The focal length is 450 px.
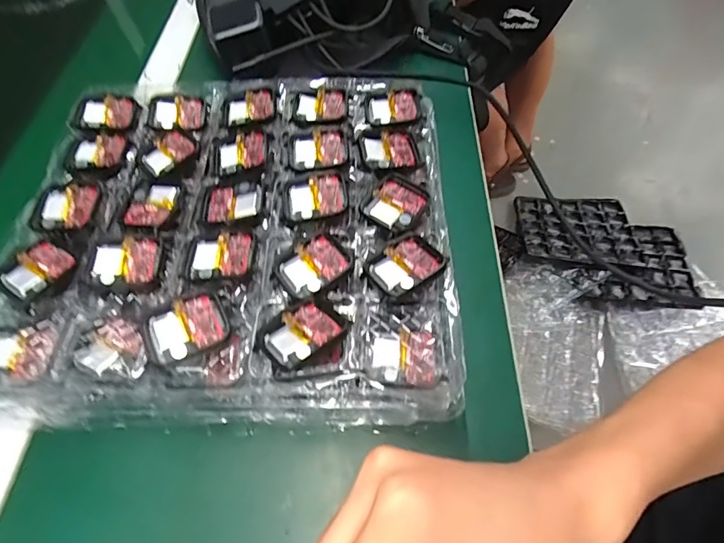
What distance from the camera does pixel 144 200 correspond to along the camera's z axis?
1.004 feet

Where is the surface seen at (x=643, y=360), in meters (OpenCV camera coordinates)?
(0.595, 0.188, 0.956)

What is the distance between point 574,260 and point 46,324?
1095 mm

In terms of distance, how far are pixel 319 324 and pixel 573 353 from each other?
908 mm

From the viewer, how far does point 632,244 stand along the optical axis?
1125mm

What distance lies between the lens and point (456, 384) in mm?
233

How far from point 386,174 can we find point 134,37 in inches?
49.96

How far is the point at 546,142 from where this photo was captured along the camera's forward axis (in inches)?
55.72

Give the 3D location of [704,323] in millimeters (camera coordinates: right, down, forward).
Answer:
(742, 113, 978)

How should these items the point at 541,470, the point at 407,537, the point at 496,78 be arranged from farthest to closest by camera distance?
1. the point at 496,78
2. the point at 541,470
3. the point at 407,537

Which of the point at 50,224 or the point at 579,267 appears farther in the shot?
the point at 579,267

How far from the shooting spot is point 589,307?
105.0 centimetres

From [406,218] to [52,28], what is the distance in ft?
4.04

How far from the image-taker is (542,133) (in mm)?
1362

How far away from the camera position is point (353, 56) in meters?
0.46

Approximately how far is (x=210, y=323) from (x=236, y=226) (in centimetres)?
7.0

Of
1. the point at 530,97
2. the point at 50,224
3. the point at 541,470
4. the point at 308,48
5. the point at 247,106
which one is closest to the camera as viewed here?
the point at 541,470

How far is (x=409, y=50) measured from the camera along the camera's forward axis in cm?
47.3

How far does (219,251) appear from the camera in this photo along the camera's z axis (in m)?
0.28

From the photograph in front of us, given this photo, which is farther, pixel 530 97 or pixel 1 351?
pixel 530 97

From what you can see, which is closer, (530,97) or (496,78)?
(496,78)

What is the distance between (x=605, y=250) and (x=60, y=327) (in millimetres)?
1155

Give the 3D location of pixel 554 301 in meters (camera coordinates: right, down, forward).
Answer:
(0.448, 0.069, 1.050)
